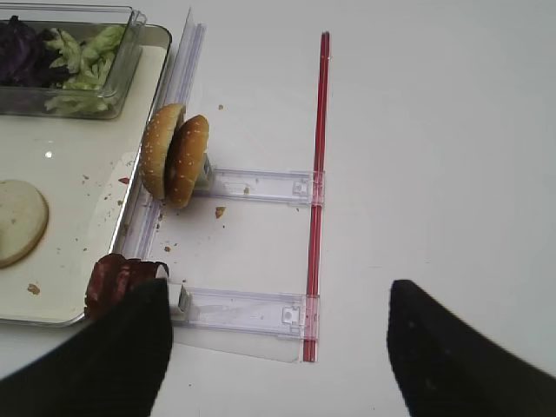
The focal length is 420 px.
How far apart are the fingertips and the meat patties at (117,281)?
That's about 10.0 in.
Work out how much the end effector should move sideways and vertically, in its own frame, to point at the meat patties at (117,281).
Move 5.0 in to the left and 4.4 in down.
